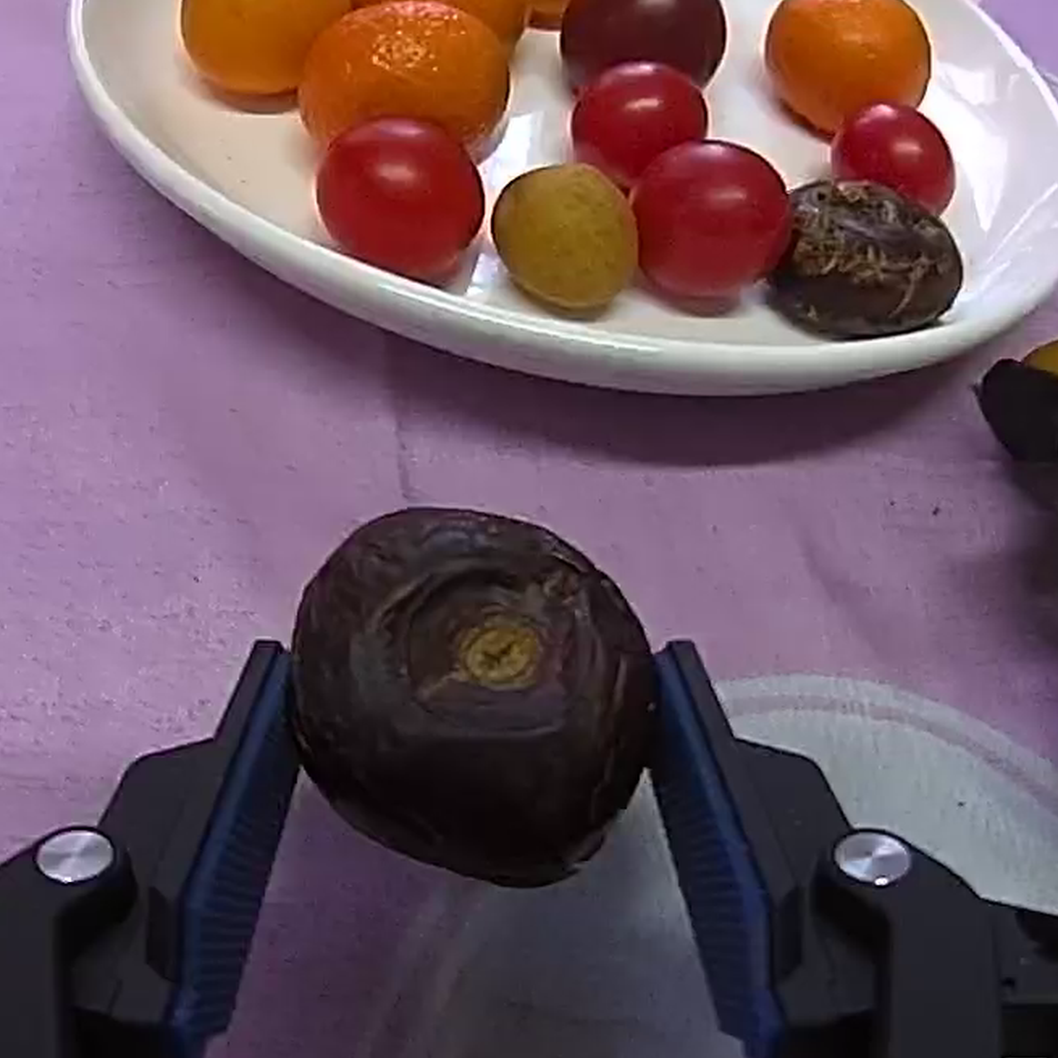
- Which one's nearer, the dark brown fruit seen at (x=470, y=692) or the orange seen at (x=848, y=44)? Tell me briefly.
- It looks like the dark brown fruit is nearer.
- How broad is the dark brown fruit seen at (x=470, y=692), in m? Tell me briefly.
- Maybe 0.042 metres.
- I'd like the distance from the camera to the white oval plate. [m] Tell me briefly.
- Roughly 0.208 metres from the viewpoint.
